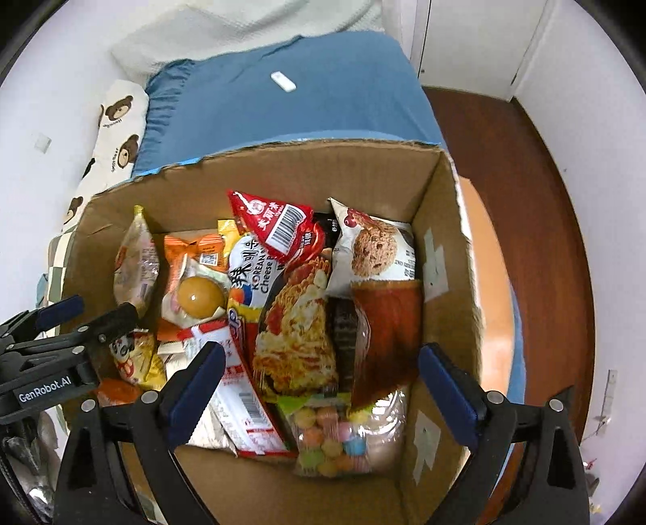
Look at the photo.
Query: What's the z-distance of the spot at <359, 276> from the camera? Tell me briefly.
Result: Around 0.165 m.
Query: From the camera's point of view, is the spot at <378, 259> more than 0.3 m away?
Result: No.
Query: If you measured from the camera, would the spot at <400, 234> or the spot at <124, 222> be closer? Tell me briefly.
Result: The spot at <400, 234>.
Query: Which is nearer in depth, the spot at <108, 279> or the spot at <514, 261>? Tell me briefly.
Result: Closer: the spot at <108, 279>
